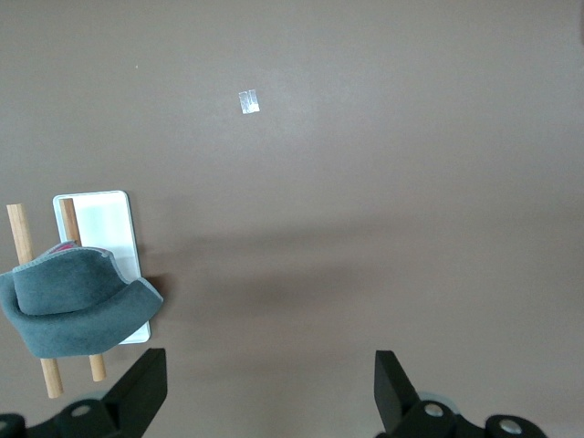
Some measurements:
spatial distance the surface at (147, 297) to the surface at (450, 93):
0.517 m.
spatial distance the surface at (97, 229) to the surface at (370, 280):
0.424 m.
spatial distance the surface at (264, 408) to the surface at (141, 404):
0.526 m.
